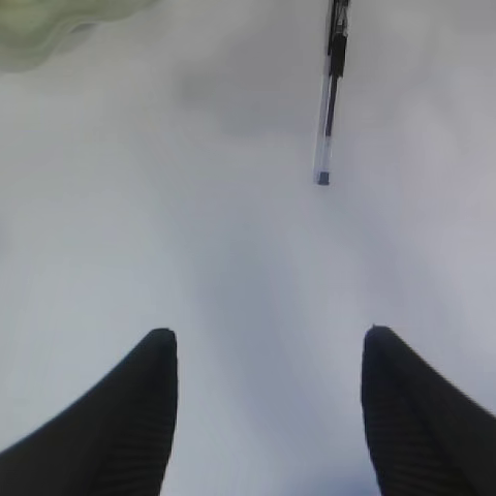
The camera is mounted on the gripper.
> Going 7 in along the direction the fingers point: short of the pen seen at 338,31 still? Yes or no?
Yes
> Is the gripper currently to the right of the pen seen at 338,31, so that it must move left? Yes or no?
No
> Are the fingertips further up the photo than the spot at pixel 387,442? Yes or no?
Yes
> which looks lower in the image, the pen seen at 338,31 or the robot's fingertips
The robot's fingertips
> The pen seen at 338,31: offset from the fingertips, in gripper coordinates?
2.1 in to the right, 2.9 in up, 12.0 in forward
